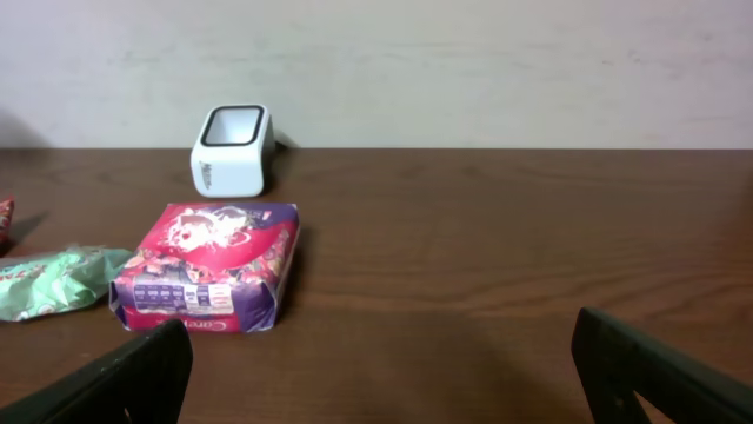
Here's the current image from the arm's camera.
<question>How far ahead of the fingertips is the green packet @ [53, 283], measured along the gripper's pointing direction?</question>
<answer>7.1 in</answer>
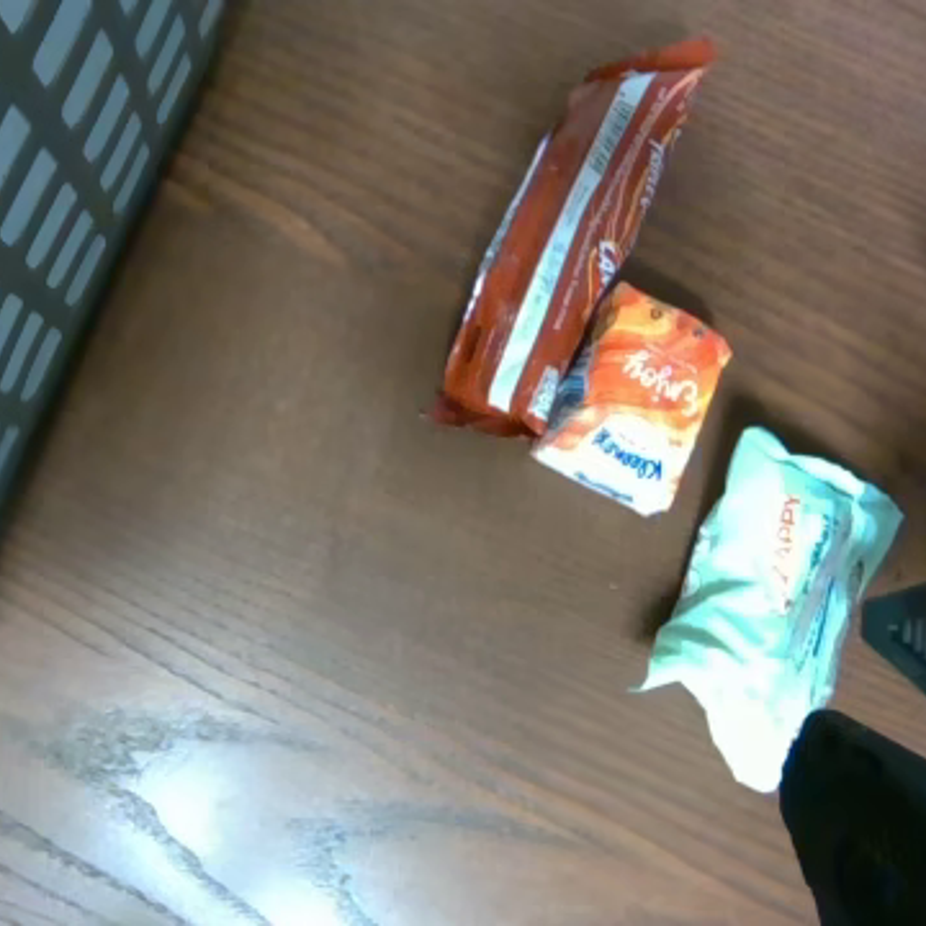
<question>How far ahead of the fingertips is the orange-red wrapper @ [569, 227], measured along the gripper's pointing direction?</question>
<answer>9.8 in</answer>
